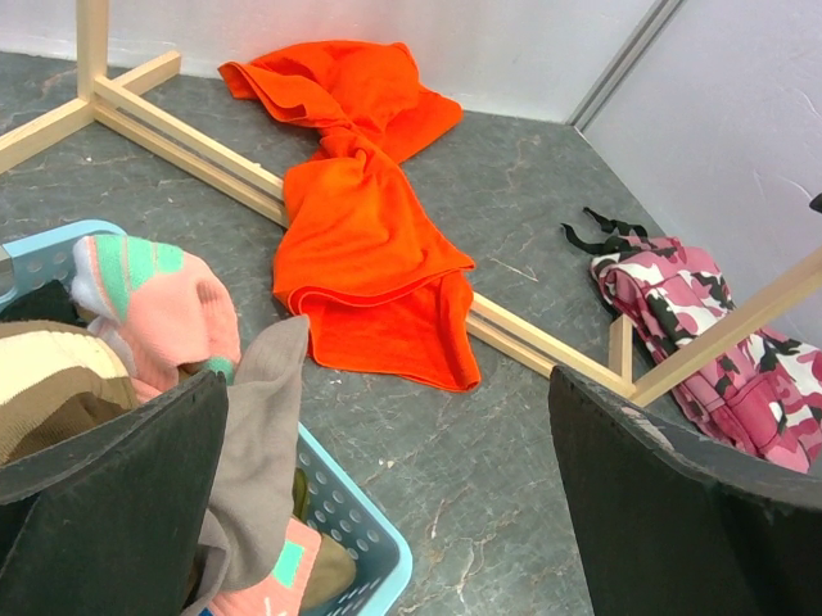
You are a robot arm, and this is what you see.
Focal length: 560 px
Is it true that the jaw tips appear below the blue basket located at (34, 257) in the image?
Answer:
Yes
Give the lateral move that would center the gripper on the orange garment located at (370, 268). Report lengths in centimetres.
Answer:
left 1.6
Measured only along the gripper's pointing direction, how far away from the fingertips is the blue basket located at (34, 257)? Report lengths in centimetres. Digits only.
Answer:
15.5
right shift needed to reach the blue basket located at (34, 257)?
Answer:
No
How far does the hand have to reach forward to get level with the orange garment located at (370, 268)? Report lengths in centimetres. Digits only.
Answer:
25.7
